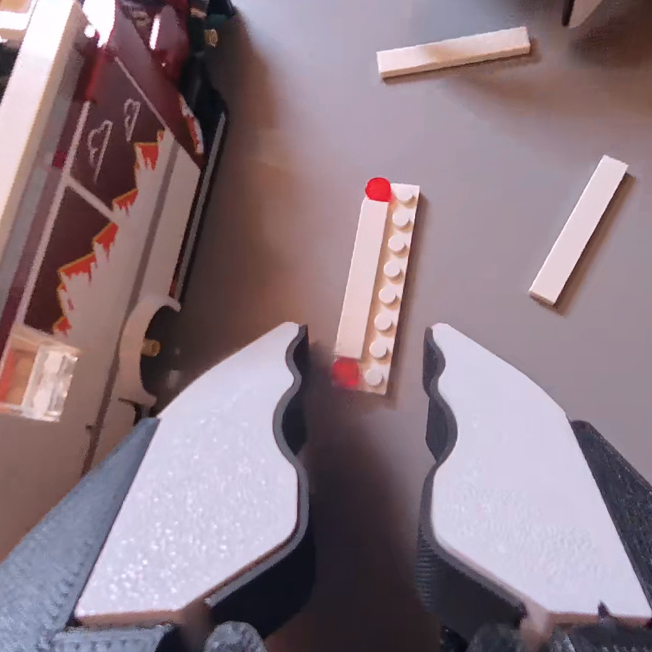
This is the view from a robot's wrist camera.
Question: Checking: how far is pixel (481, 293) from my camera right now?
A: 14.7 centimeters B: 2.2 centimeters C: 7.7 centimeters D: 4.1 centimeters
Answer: A

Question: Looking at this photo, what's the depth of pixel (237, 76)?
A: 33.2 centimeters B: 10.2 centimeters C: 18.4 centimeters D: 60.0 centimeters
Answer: C

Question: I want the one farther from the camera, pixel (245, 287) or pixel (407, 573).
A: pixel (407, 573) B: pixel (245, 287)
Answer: B

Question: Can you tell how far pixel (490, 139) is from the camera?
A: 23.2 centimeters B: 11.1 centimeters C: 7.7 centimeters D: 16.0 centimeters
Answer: D

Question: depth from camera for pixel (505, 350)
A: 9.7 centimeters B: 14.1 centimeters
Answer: B

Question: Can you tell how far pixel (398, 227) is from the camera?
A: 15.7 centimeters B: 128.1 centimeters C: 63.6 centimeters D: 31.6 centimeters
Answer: A

